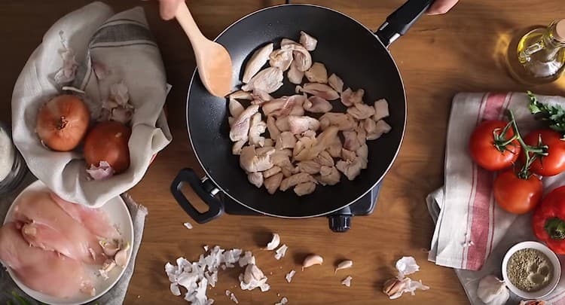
the black pan handle grip @ (201, 192) maximum length: 0.08 m
required jaw opening for the ground spice in bowl @ (529, 269): 0.06 m
the red tomato @ (489, 147) breadth: 0.07 m
